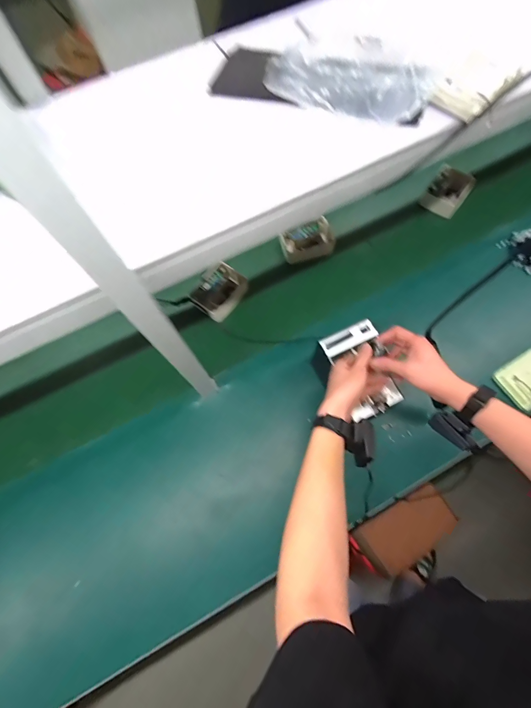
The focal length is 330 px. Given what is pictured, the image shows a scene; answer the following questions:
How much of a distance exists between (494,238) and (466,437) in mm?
785

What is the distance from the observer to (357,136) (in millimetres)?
499

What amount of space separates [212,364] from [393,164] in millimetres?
552

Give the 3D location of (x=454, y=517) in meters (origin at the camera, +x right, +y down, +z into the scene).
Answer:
(0.511, 0.443, 0.881)

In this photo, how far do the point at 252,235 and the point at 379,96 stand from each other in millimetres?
252

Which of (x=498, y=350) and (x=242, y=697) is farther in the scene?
(x=498, y=350)

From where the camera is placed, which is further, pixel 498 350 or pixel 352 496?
pixel 498 350

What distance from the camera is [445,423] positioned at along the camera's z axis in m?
0.510

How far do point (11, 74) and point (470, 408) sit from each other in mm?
872

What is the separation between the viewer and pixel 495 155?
4.173 feet

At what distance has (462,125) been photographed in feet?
1.552

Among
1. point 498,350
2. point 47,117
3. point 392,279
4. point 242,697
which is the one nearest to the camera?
point 242,697

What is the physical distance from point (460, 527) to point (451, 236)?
0.843m

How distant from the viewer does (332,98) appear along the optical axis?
18.42 inches

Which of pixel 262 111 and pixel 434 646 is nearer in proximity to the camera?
pixel 434 646

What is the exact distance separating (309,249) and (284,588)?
2.738 ft

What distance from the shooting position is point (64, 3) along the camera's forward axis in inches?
70.48

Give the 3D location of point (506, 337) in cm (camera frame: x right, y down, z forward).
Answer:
(62.0, -4.2, 83.6)

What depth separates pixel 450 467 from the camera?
705 mm

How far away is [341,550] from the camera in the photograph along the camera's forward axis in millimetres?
374

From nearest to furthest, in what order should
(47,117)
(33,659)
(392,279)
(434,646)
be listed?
1. (434,646)
2. (47,117)
3. (33,659)
4. (392,279)

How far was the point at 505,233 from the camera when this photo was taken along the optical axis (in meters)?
0.969

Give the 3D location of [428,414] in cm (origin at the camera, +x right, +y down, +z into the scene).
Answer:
(37.1, 13.7, 74.1)
